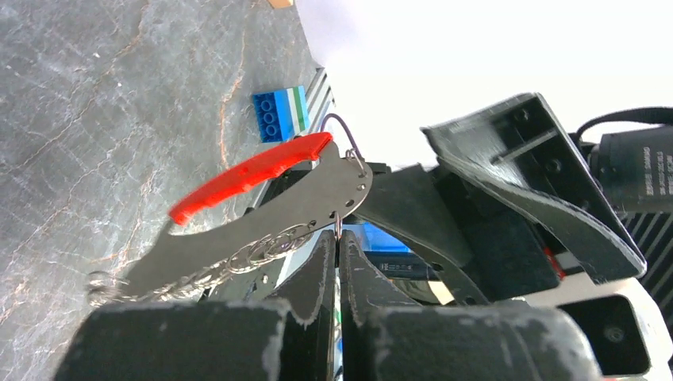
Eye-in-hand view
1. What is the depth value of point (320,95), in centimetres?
Approximately 66.8 cm.
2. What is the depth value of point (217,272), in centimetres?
Approximately 15.2 cm.
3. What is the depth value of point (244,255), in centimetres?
Approximately 15.0 cm.
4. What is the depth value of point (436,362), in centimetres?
Approximately 2.9 cm.
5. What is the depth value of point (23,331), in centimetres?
Approximately 20.0 cm.
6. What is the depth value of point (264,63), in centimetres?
Approximately 47.2 cm.
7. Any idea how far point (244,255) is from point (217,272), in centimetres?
Approximately 1.5 cm.
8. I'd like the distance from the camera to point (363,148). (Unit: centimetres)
Approximately 82.6 cm.
